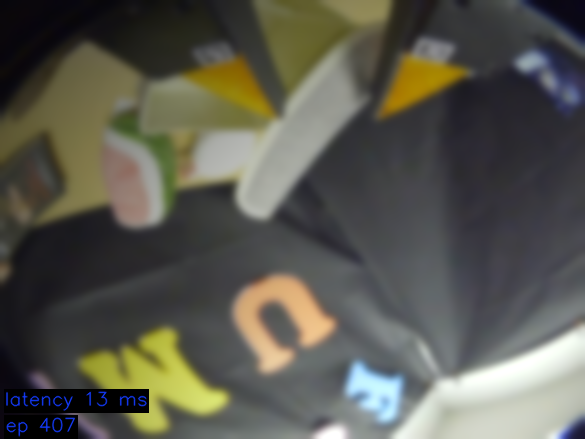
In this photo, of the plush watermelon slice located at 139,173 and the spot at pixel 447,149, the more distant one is the spot at pixel 447,149.
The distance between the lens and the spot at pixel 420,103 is 70 cm.
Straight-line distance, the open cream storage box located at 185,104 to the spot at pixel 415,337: 124 cm.
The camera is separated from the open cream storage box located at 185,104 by 32 cm.
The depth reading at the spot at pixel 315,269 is 87 cm.
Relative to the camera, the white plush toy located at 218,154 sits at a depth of 47 cm.
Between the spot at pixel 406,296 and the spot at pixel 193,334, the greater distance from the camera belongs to the spot at pixel 406,296.
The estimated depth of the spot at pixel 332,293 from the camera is 85 cm.
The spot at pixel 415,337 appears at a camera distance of 86 cm.
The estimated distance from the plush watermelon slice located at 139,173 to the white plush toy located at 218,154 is 18 cm.
